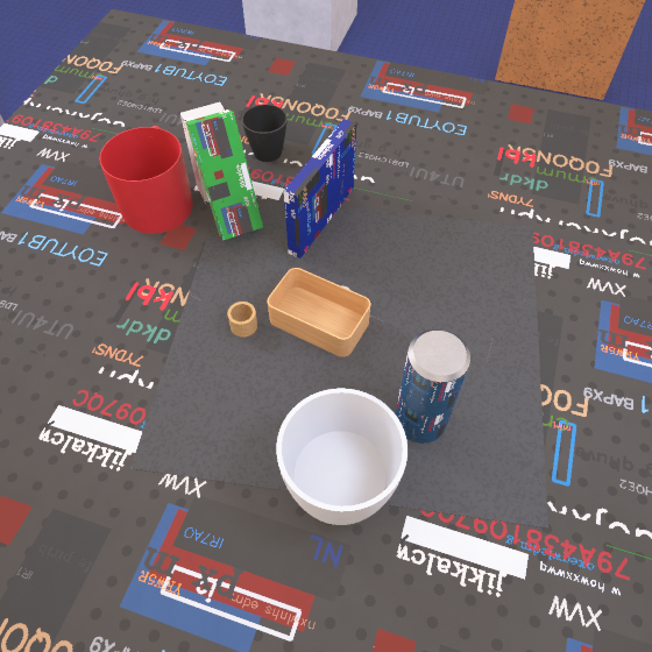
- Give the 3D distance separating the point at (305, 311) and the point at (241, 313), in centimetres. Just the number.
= 7.3
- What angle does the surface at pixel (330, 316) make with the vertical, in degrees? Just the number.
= 90
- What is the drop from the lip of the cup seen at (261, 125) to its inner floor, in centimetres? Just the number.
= 5.5
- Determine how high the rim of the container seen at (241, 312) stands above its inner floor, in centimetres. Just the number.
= 2.1
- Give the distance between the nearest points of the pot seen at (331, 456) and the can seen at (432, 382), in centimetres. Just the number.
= 1.7
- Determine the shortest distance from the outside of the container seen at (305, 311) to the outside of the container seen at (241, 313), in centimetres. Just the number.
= 1.4
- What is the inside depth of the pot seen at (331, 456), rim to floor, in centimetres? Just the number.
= 6.6
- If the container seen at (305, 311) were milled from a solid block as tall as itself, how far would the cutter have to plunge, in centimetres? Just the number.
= 3.4
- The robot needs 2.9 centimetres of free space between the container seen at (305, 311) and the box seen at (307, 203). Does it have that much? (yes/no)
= yes
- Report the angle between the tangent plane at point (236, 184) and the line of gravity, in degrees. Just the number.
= 27
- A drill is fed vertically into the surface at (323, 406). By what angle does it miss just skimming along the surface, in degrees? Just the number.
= 5
